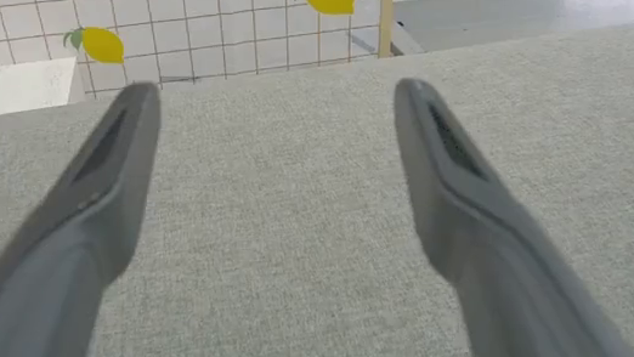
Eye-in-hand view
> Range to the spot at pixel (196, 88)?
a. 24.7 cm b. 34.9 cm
b
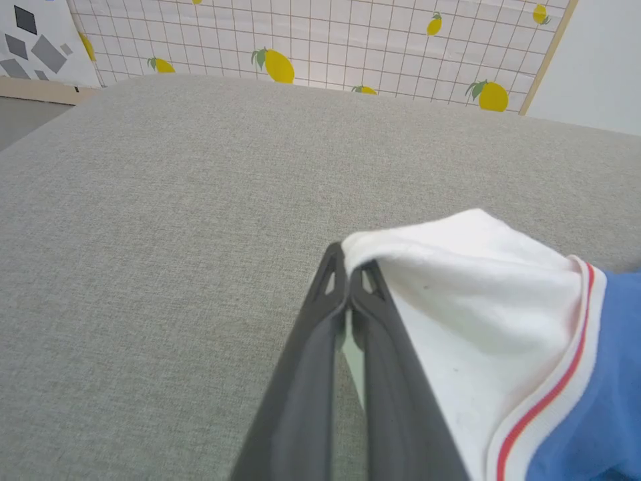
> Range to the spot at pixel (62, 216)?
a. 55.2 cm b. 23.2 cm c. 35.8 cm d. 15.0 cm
b
